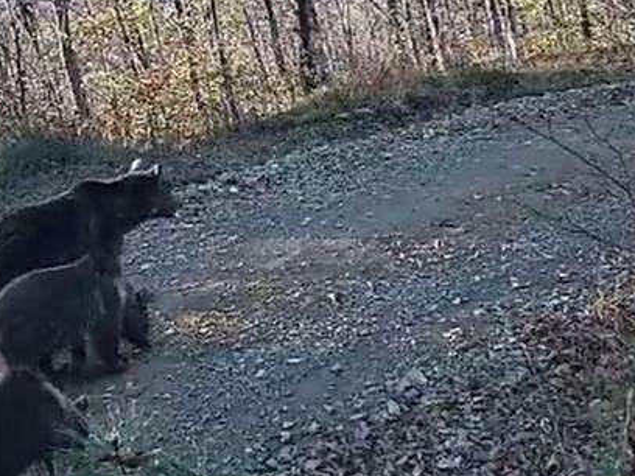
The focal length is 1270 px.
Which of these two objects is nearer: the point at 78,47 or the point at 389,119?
the point at 389,119

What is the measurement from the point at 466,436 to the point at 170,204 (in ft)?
9.35

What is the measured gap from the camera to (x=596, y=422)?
188 inches

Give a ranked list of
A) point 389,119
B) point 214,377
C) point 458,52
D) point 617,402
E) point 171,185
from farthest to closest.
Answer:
point 458,52 → point 389,119 → point 171,185 → point 214,377 → point 617,402

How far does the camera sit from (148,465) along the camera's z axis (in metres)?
3.47

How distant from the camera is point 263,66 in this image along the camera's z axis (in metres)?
20.4

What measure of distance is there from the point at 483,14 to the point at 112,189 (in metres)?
22.6

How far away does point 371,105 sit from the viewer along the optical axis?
13.0 m

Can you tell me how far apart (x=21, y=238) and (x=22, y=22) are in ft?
39.4

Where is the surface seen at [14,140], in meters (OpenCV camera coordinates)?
(-2.81, -0.91, 11.65)

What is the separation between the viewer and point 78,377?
249 inches

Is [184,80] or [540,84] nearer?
[540,84]

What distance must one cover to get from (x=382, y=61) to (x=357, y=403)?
34.7 feet

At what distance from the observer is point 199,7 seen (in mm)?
21014

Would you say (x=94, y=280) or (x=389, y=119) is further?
(x=389, y=119)

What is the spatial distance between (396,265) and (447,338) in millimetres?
1381

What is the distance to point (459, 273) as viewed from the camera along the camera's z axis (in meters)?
7.26

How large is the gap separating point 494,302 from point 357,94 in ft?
22.8

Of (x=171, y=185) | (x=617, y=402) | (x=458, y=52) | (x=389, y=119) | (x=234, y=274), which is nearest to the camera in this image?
(x=617, y=402)

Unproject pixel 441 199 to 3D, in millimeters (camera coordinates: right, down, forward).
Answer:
(853, -263, 8907)

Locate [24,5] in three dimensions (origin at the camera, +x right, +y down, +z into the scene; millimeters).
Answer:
(-4262, -3390, 18281)

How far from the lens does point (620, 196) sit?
314 inches

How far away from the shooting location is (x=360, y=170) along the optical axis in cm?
1025
